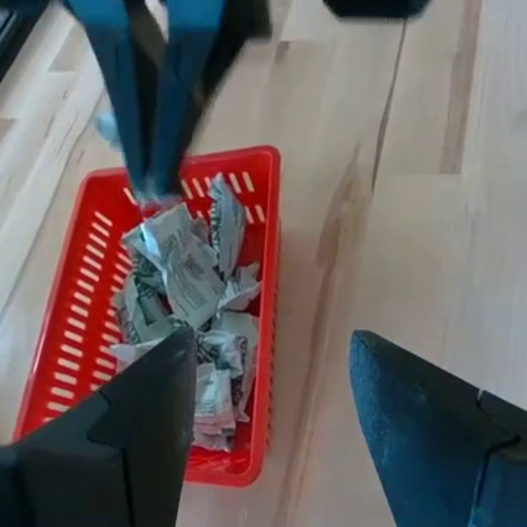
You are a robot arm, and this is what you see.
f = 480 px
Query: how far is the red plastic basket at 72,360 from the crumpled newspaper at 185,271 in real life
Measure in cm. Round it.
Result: approx 7 cm
